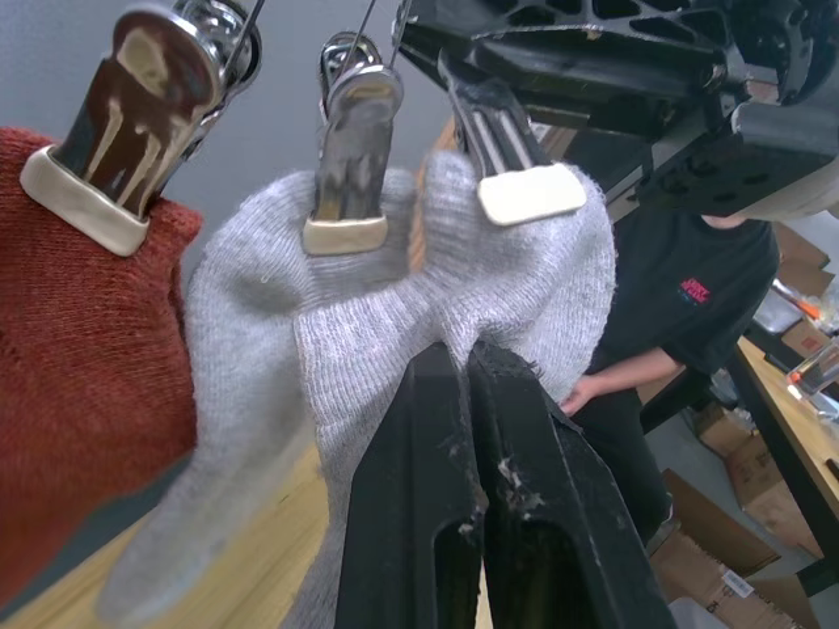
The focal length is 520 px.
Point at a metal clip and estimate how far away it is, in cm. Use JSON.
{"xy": [362, 91], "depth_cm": 10.6}
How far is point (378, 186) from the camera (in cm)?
11.7
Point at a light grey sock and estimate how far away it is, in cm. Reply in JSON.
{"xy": [528, 287], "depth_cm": 9.5}
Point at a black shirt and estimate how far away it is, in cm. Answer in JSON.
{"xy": [695, 281], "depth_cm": 94.6}
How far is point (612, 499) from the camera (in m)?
0.062
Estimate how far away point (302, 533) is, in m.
0.286
